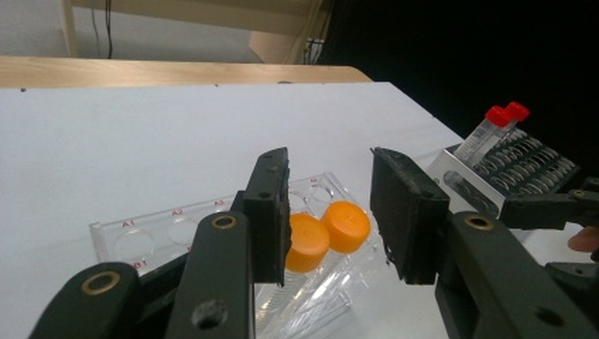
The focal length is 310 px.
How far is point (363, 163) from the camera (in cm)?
39.3
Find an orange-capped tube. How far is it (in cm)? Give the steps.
Location: (308, 249)
Endpoints: (305, 271), (311, 216)
Span in the image = √((311 − 305)² + (271 − 216)²) = 55 px
True span ≈ 2.1 cm
Distance from the camera = focal length × true span / span in the image = 310 × 2.1 / 55 = 11.8 cm
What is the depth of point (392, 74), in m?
1.25
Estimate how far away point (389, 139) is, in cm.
46.7
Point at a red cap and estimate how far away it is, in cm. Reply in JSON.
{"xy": [496, 116], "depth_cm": 29.0}
